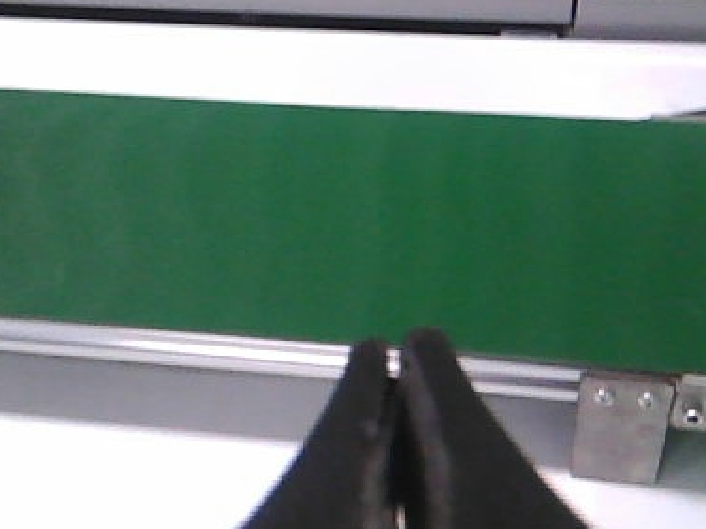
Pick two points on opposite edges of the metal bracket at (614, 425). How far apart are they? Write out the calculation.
Actual size ≈ 3.2 cm
Endpoints: (577, 422), (665, 431)
Size in the image = sqrt((665 - 577)^2 + (431 - 422)^2) = 88 px
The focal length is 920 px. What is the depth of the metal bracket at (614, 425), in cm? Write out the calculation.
Depth = focal length * actual size / size in the image = 920 * 3.2 / 88 = 33.5 cm
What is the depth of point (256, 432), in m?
0.402
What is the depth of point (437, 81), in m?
0.594
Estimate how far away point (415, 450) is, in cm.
8.7
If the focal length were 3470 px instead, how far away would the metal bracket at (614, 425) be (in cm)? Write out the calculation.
Depth = focal length * actual size / size in the image = 3470 * 3.2 / 88 = 126.2 cm
